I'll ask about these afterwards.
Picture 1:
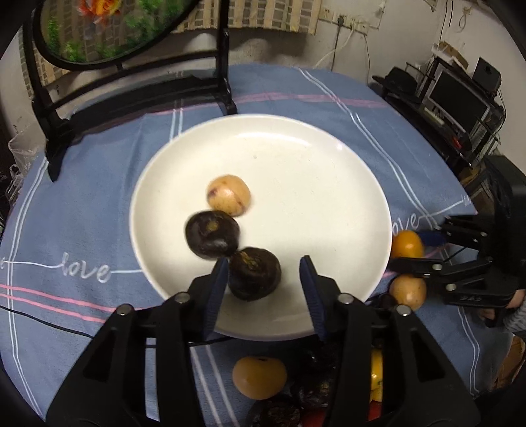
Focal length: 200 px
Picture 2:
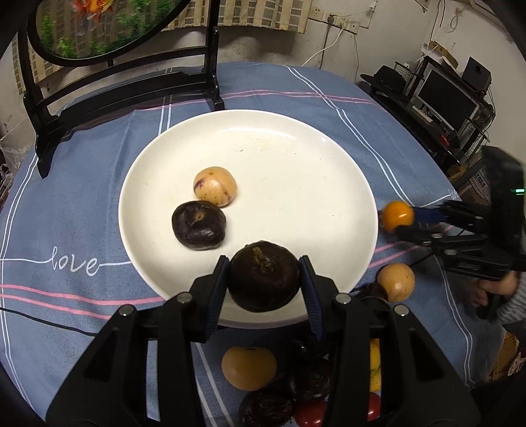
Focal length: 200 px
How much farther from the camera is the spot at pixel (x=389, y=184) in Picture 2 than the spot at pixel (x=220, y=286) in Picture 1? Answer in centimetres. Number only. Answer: 15.5
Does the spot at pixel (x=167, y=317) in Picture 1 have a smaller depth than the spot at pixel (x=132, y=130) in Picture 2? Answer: Yes.
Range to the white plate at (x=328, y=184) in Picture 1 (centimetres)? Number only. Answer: 22.8
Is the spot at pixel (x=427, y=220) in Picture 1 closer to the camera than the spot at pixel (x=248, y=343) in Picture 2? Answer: No.
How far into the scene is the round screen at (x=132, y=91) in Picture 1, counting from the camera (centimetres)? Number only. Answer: 24.4
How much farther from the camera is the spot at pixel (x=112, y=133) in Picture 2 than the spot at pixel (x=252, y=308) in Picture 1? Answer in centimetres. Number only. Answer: 10.1
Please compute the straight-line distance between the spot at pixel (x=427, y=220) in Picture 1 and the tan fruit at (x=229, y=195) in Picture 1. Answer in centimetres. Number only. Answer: 26.5
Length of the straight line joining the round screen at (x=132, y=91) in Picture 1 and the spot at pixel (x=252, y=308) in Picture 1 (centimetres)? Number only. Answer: 35.9
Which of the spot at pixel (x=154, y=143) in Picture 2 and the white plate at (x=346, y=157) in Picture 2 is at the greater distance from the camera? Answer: white plate at (x=346, y=157) in Picture 2
